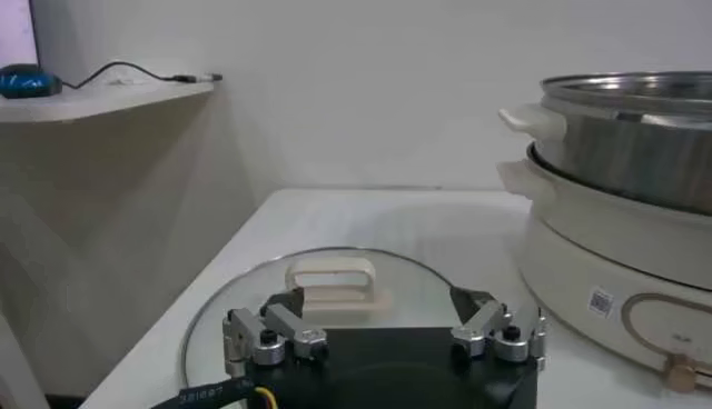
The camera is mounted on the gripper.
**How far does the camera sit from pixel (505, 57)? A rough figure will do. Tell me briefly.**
Looking through the camera, pixel (505, 57) is about 24 in away.

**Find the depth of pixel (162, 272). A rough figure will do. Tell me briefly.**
The scene depth at pixel (162, 272) is 34 in.

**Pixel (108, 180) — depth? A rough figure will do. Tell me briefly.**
Pixel (108, 180) appears at a camera distance of 31 in.

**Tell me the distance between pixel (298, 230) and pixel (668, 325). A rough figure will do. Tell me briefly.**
As the crow flies, pixel (298, 230) to pixel (668, 325) is 18 in.

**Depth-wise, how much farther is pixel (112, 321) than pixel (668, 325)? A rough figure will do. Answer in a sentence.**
Pixel (112, 321) is more remote from the camera than pixel (668, 325) by 26 in.

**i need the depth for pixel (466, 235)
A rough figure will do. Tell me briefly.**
Pixel (466, 235) appears at a camera distance of 21 in.

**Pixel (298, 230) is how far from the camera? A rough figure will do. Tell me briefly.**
The scene depth at pixel (298, 230) is 22 in.

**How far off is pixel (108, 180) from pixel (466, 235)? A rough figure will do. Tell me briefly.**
Pixel (466, 235) and pixel (108, 180) are 30 in apart.

